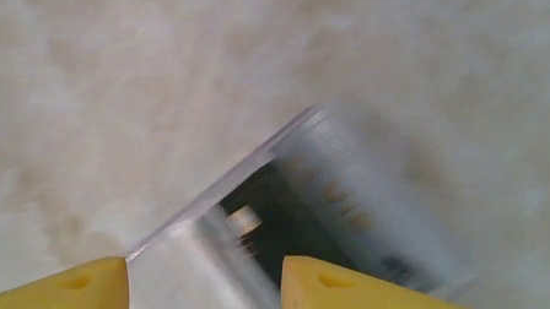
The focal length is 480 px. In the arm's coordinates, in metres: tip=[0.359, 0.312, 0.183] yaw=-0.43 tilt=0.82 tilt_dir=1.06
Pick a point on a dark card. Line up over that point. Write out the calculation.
Dark card: at (302, 222)
Going straight down, the gripper lands at: (177, 283)
Offset right in the picture: about 0.051 m
Offset up in the picture: about 0.025 m
Picture right, in the arm's axes = (cos(yaw), sin(yaw)) = (cos(-0.43), sin(-0.43)) = (0.909, -0.417)
Picture up, in the arm's axes = (-sin(yaw), cos(yaw)) = (0.417, 0.909)
Move = offset right * picture right + offset up * picture up = 0.051 * (0.909, -0.417) + 0.025 * (0.417, 0.909) = (0.057, 0.001) m
Target = tip + move = (0.359, 0.312) + (0.057, 0.001) = (0.416, 0.313) m
Distance to move = sqrt(0.057^2 + 0.001^2) = 0.057 m
Lined up already (within 0.02 m)? 0.057 >= 0.02, so no
